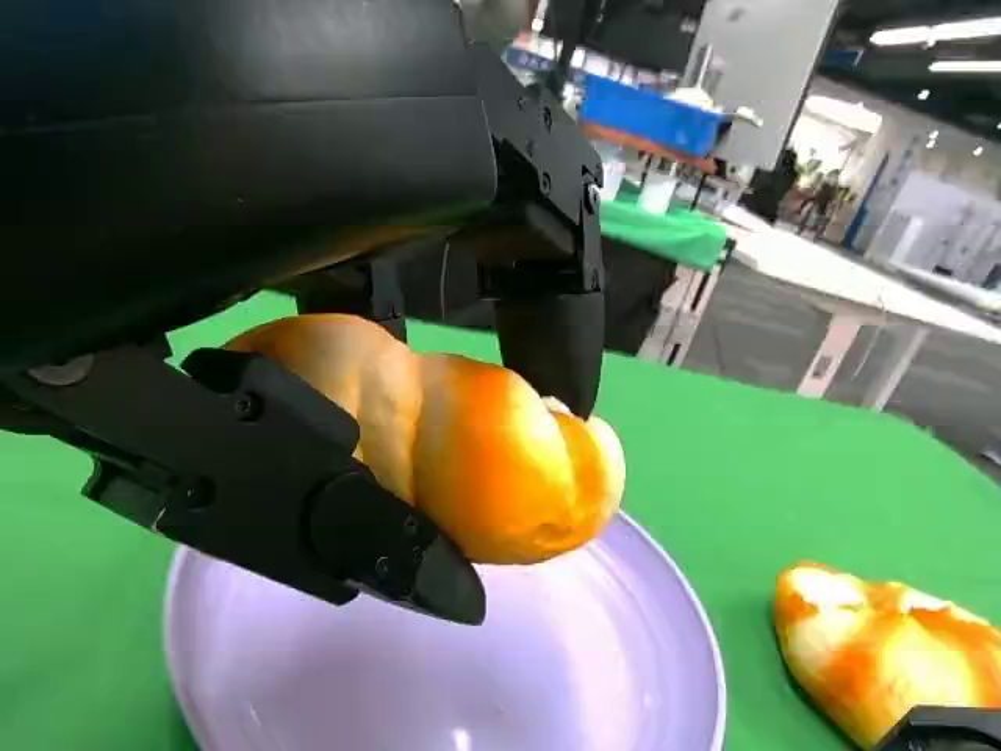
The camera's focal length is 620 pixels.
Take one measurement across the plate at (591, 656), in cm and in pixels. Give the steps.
Physical size: about 18.8 cm
Opposite edges: (166, 632), (712, 632)
Size in pixels = 712 - 166 = 546 px
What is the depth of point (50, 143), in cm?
5.0
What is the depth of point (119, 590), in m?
0.212
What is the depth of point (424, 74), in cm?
7.7
